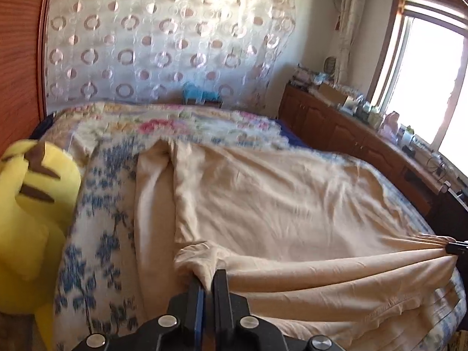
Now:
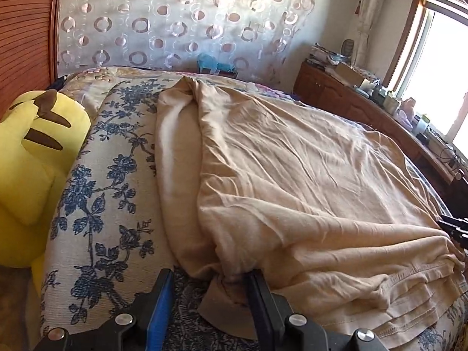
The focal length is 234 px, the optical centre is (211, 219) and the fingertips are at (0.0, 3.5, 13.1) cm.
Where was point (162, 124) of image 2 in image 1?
[140, 198]
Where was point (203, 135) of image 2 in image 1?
[176, 209]
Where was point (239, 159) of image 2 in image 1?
[207, 235]
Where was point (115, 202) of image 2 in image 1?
[104, 282]
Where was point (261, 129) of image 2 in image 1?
[232, 193]
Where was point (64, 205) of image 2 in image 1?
[63, 284]
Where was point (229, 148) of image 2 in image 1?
[199, 222]
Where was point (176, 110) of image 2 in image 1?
[153, 179]
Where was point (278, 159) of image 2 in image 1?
[245, 226]
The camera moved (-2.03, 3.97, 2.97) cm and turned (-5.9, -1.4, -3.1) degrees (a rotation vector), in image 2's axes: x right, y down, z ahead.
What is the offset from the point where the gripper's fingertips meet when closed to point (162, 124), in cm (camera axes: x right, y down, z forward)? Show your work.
In image 1: (140, 198)
Lens distortion: too large to triangulate
Depth ~ 20.8 cm
Right of the camera ~ -4.6 cm
Down from the camera ~ -9.1 cm
Offset = (right, down, depth) - fingertips = (-4.6, -9.1, 20.8) - (0.0, 3.5, 13.1) = (-4.6, -12.6, 7.7) cm
Is that point where the fingertips would close? no
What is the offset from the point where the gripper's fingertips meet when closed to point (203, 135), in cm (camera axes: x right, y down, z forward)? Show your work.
In image 1: (176, 209)
Lens distortion: too large to triangulate
Depth ~ 20.1 cm
Right of the camera ~ -0.7 cm
Down from the camera ~ -7.7 cm
Offset = (right, down, depth) - fingertips = (-0.7, -7.7, 20.1) - (0.0, 3.5, 13.1) = (-0.7, -11.2, 7.0) cm
Is that point where the fingertips would close? no
